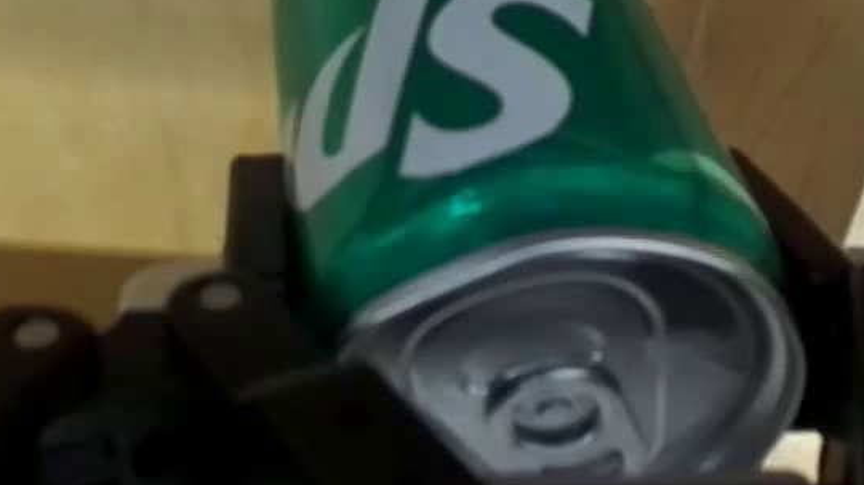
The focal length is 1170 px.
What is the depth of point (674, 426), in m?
0.136
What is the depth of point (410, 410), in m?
0.093
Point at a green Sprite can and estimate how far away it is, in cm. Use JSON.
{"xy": [538, 244], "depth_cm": 12.3}
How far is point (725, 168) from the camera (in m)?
0.135
